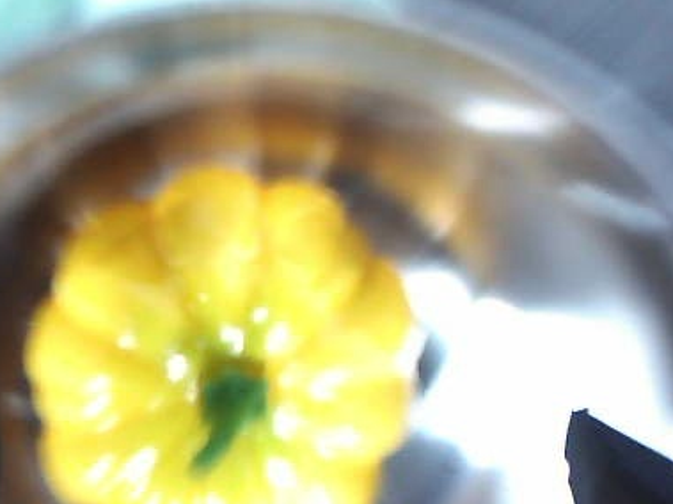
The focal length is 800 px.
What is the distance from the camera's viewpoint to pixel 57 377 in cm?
14.3

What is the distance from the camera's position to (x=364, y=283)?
0.150 meters

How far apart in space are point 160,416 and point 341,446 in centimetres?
3.4

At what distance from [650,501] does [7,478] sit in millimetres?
138

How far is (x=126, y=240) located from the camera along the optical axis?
142 mm

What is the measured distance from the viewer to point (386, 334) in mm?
150

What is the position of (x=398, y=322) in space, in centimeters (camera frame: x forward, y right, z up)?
(15.2, 1.2, -1.3)

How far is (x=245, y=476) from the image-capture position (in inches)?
5.87

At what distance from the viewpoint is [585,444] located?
0.388ft

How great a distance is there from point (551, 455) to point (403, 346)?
0.285 feet

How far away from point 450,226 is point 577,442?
95 millimetres

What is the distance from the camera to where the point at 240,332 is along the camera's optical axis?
0.144 m

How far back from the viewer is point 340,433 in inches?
5.92

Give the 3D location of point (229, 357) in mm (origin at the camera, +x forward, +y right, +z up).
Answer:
(144, -19, -19)

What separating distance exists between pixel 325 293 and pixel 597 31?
14.8 cm

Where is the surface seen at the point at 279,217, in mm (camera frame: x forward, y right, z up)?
(145, -10, 6)

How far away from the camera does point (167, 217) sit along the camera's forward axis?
143 millimetres

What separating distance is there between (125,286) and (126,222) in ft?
0.040
